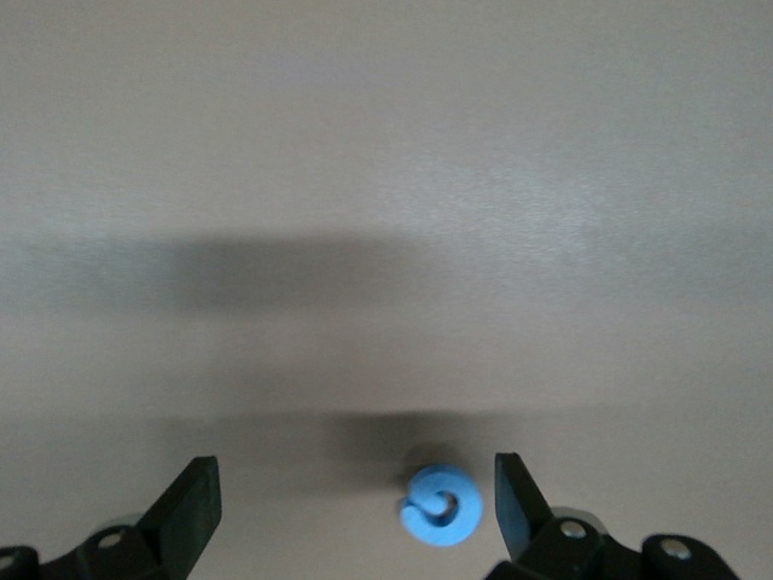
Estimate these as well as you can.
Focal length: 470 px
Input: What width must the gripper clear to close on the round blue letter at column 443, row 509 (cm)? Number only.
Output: 3.3
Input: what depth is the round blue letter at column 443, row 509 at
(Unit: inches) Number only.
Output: 7.6
